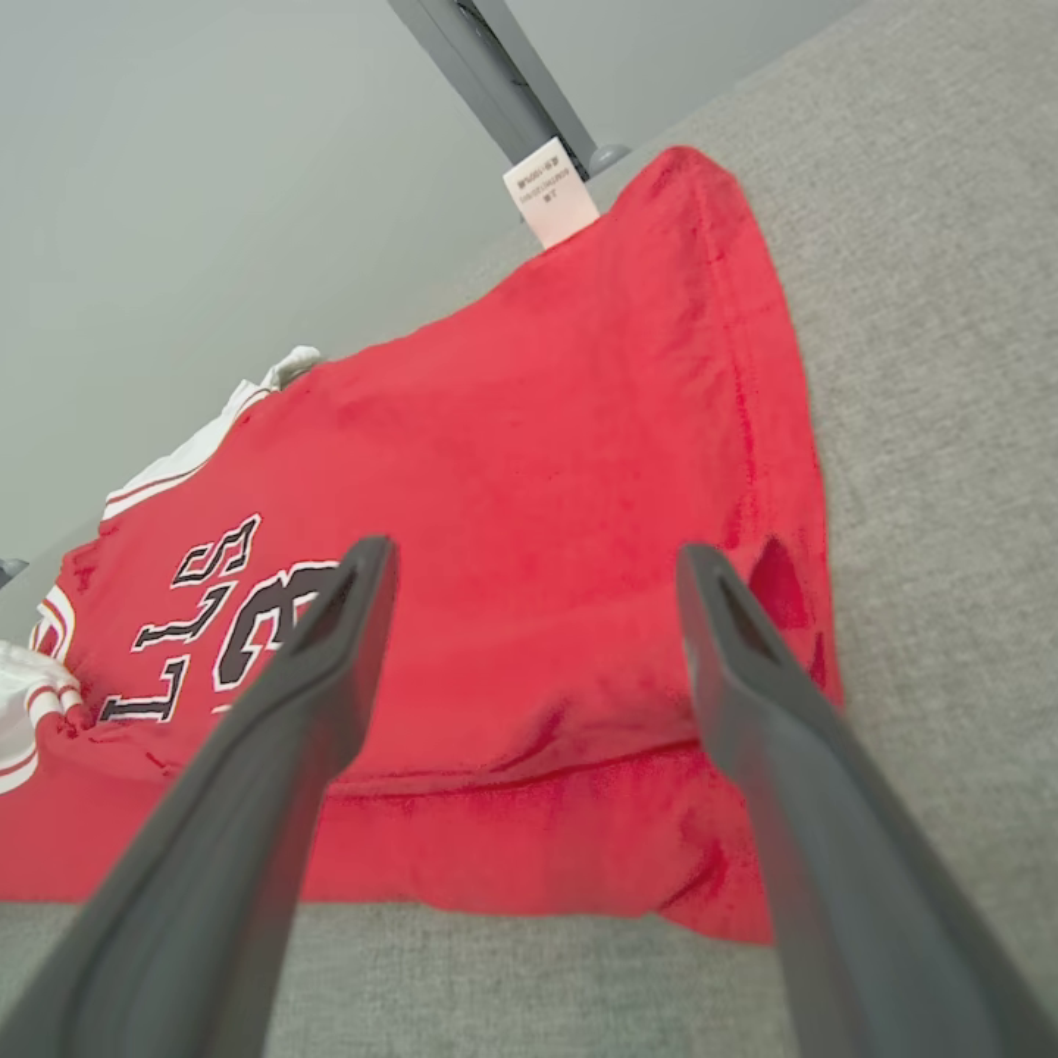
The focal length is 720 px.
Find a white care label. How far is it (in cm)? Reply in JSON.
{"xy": [542, 181], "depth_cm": 25.6}
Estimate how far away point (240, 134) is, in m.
0.566
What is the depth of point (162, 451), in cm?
86.6
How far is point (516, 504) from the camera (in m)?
0.207
